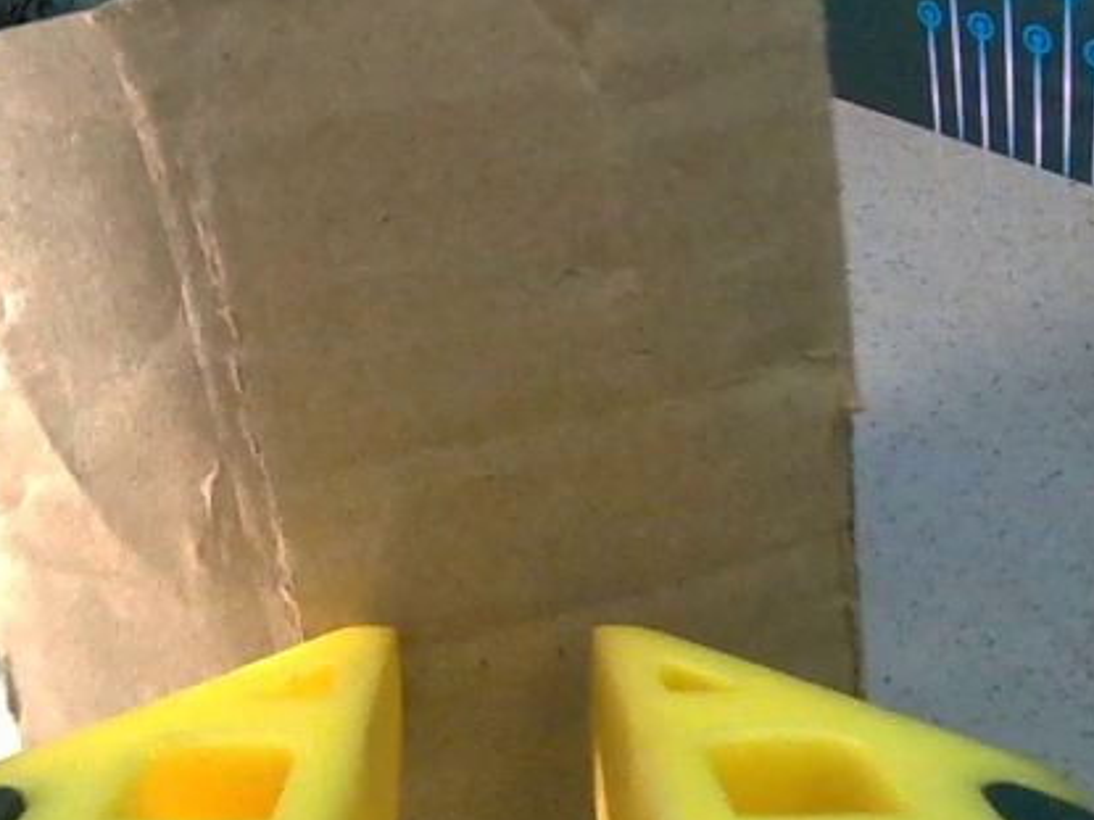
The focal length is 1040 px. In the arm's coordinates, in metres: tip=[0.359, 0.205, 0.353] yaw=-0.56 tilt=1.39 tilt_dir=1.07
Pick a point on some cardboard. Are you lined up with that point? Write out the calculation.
Cardboard: pixel (373, 272)
Where the gripper would land if it went straight down: (515, 714)
Offset right in the picture ≈ 0.001 m
Offset up in the picture ≈ 0.019 m
Picture right, in the arm's axes = (cos(yaw), sin(yaw)) = (cos(-0.56), sin(-0.56)) = (0.847, -0.531)
Picture up, in the arm's axes = (-sin(yaw), cos(yaw)) = (0.531, 0.847)
Move = offset right × picture right + offset up × picture up = 0.001 × (0.847, -0.531) + 0.019 × (0.531, 0.847) = (0.011, 0.016) m
New position = tip + move = (0.359, 0.205) + (0.011, 0.016) = (0.370, 0.221) m
Length of the move = √(0.011² + 0.016²) = 0.019 m
Lined up (within 0.02 m)? 0.019 < 0.02, so yes
